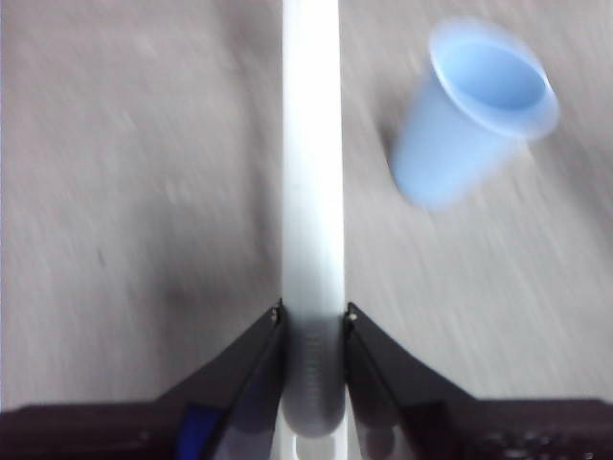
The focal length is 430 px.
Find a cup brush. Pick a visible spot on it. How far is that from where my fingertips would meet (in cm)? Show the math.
Where the fingertips would meet: pixel (313, 318), depth ≈ 13.3 cm
Cup brush: pixel (312, 191), depth ≈ 11.6 cm
Ahead = object depth - fingertip depth = 11.6 - 13.3 = -1.7 cm
Right of the fingertips ≈ 0.0 cm
Down from the fingertips ≈ -3.7 cm
Distance = √(ahead² + right² + down²) = √((-1.7)² + 0.0² + (-3.7)²) = 4.1 cm
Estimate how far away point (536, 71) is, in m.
0.293
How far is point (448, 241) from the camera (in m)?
0.345
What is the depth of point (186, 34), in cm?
39.3
